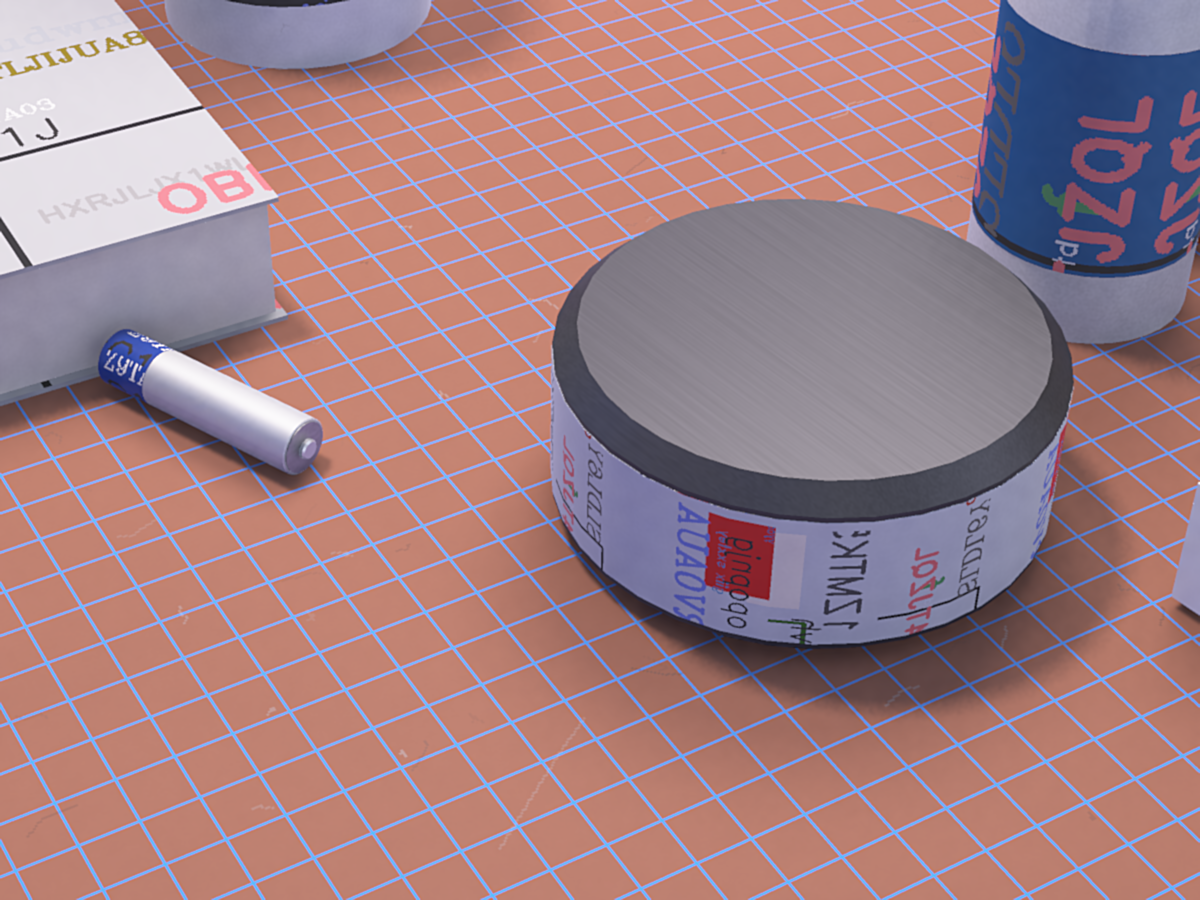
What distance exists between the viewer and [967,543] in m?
0.364

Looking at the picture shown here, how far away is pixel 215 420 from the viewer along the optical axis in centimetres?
40.6

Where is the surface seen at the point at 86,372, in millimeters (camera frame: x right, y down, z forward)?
(-93, -14, 426)

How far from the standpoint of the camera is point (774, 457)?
1.171 feet

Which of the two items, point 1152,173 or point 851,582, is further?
point 1152,173

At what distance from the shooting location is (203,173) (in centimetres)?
43.0

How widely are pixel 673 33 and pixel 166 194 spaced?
5.85 inches

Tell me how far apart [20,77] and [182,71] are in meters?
0.061

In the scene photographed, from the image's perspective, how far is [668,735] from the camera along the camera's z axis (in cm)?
36.0

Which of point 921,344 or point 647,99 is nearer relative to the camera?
point 921,344

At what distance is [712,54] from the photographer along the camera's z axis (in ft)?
1.710

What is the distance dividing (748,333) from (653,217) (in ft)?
0.308

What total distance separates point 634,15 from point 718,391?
7.39 inches

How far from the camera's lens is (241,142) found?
0.489 m

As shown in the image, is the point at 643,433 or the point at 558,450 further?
the point at 558,450

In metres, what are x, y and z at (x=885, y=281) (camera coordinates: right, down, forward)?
(0.048, -0.028, 0.394)

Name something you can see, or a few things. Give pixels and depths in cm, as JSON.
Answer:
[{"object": "can", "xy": [807, 422], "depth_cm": 36.4}]

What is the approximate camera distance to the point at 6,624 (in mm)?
376
